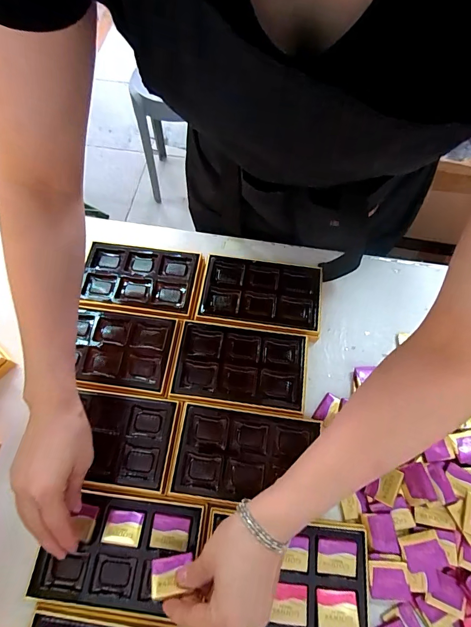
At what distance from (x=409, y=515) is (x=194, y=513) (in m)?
0.231

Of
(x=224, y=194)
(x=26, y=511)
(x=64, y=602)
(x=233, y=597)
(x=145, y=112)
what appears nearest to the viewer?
(x=233, y=597)

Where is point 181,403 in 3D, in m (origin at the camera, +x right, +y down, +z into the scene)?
(-0.065, 0.108, 0.429)

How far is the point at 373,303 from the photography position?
1.726ft

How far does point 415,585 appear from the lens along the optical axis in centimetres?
36.5

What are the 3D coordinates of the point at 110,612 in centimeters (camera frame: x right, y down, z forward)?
(-12.3, 29.2, 34.8)

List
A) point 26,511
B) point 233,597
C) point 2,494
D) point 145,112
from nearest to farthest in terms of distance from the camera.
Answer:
point 233,597
point 26,511
point 2,494
point 145,112

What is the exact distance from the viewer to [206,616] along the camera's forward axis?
0.278m

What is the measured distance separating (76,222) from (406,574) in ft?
1.614

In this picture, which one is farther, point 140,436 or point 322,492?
point 140,436

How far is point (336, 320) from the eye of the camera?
51.3 cm

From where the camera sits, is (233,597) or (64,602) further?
(64,602)

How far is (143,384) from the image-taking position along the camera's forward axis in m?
0.433

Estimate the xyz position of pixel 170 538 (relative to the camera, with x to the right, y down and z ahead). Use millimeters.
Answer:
(-67, 234, 370)

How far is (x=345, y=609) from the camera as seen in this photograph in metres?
0.346

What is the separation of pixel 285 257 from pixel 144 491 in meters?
0.373

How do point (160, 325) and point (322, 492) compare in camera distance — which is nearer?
point (322, 492)

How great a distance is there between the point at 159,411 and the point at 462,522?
345 mm

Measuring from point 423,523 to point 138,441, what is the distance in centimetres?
32.7

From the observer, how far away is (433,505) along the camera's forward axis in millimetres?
382

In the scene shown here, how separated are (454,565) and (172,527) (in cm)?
29.3

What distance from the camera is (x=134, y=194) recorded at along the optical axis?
1.568 m

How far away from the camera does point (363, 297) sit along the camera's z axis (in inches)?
20.91
